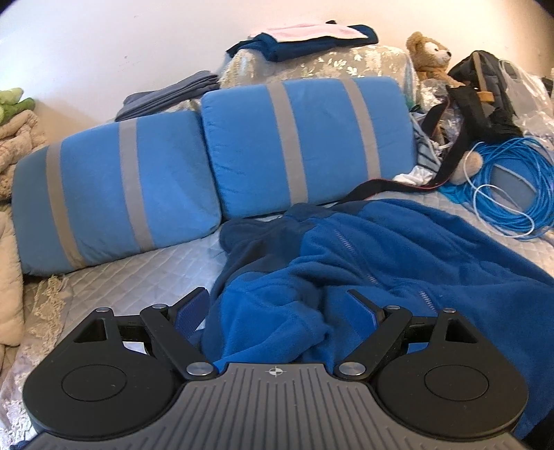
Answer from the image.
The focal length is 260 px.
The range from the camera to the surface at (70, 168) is 17.3 inches.
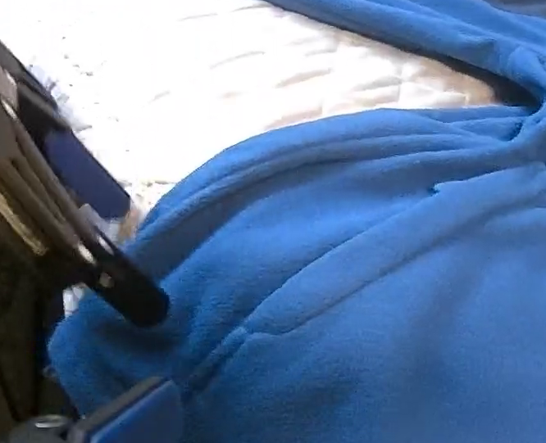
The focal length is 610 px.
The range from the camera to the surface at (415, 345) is 9.2 inches.
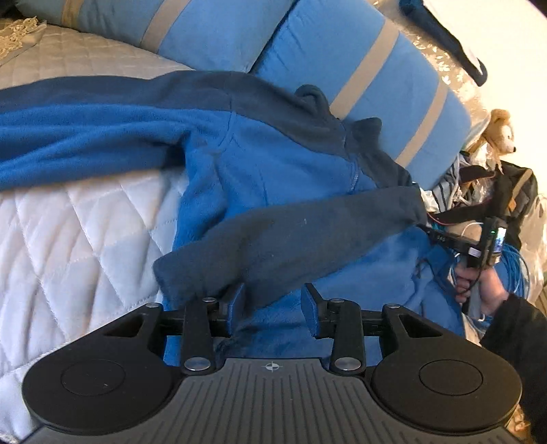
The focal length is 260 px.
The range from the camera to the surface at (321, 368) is 2.3 inches.
